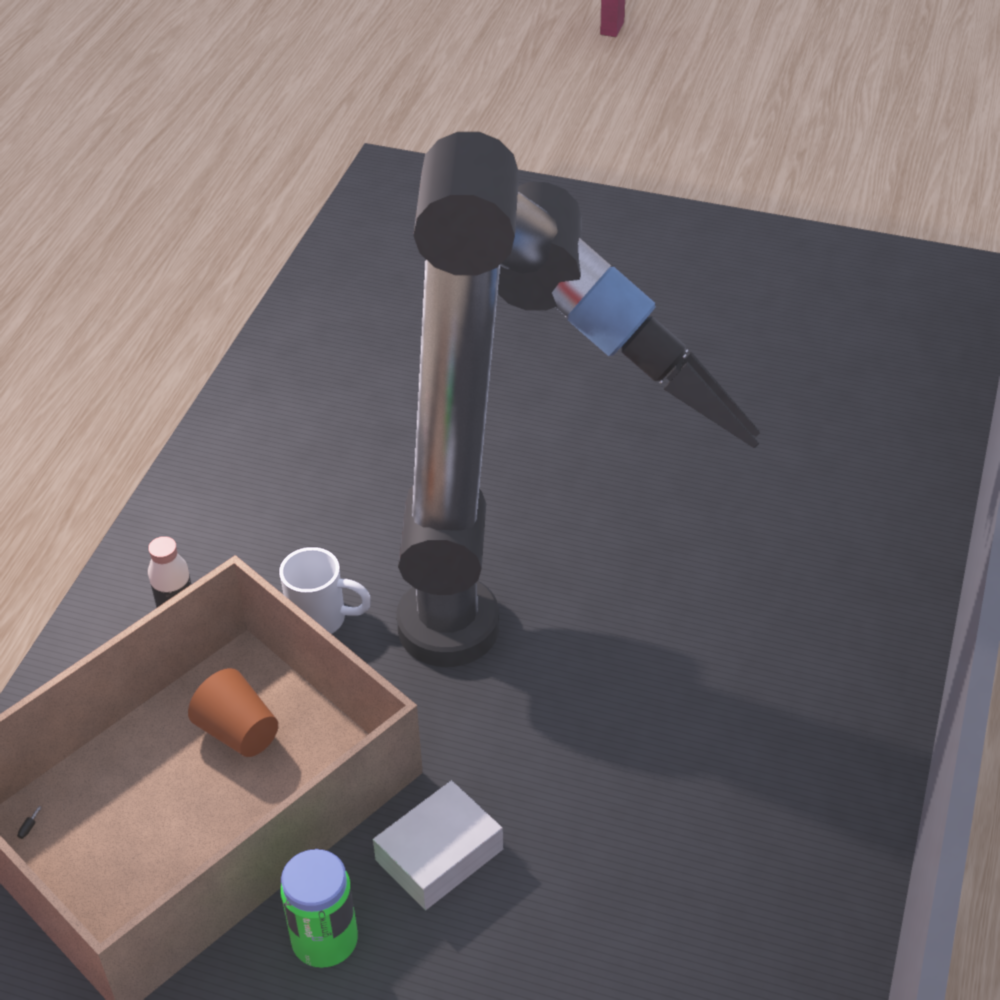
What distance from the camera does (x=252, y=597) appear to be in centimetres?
190.3

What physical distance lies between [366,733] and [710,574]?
18.19 inches

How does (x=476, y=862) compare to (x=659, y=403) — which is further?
(x=659, y=403)

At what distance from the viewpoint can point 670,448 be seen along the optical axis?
85.60 inches

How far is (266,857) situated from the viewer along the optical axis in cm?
168.1

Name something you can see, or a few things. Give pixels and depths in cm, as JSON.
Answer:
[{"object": "mug", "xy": [320, 587], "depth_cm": 190.9}, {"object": "cup", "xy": [233, 713], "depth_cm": 180.5}]

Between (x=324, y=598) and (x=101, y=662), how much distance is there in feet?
0.857

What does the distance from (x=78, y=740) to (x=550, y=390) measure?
0.784 m

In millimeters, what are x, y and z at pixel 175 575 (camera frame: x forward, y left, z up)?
(1908, 367, -85)

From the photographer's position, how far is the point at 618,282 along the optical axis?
169.7 centimetres

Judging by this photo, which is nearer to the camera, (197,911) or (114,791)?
(197,911)

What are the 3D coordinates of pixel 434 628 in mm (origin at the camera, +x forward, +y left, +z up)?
(1921, 75, -146)

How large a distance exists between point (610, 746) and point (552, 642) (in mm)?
160

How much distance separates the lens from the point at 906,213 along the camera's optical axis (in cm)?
354.7

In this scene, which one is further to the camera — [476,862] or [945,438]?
[945,438]

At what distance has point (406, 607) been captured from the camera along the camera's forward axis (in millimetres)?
1949

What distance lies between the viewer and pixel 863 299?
7.799 feet

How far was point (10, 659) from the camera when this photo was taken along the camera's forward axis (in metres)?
2.751
